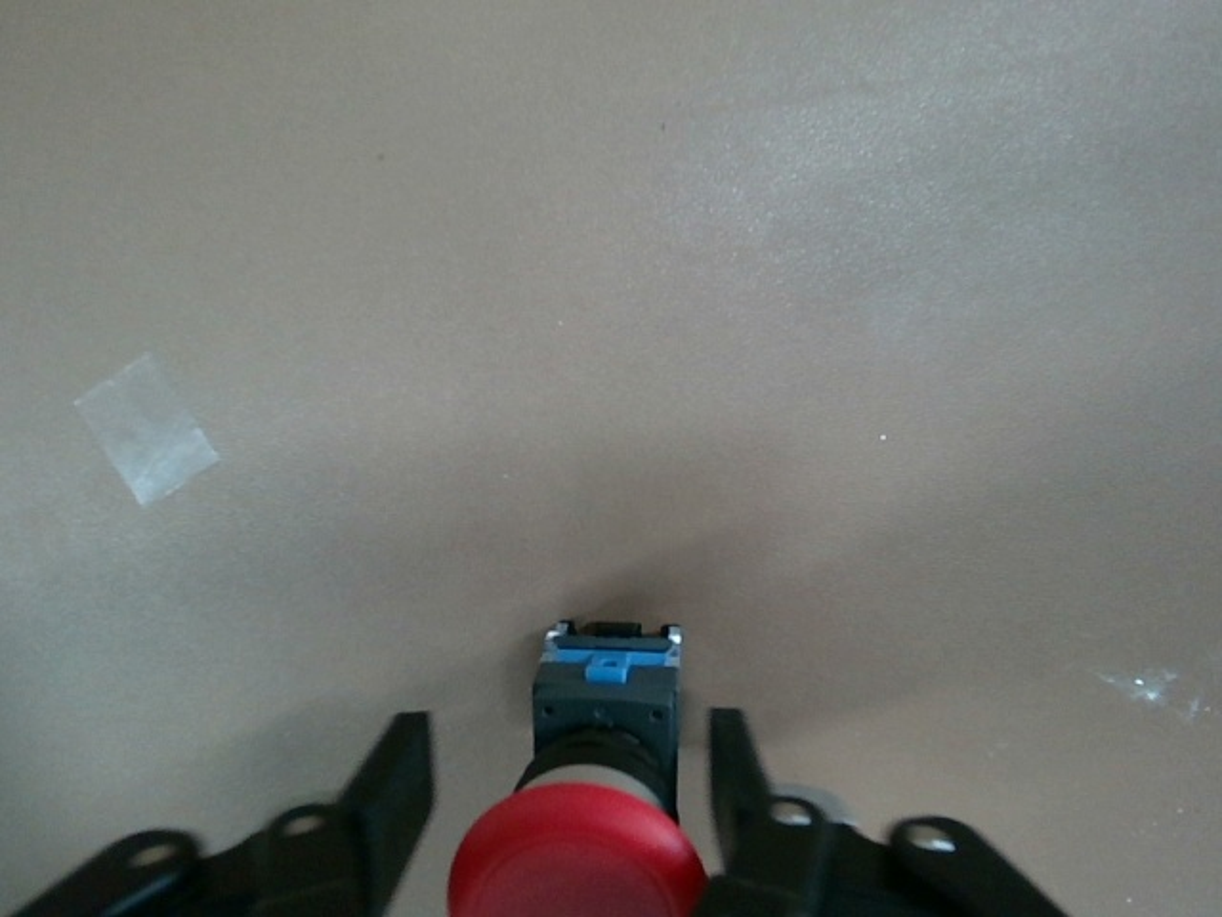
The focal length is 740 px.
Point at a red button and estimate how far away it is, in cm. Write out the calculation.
Location: (562, 849)
Edge pixels: (459, 850), (694, 850)
Span in the image = 694 - 459 = 235 px
Real span ~ 3.5 cm
Distance = focal length * real span / span in the image = 740 * 3.5 / 235 = 11.0 cm
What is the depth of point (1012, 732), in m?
0.18
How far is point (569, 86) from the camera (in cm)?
16.2
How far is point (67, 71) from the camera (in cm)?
16.5
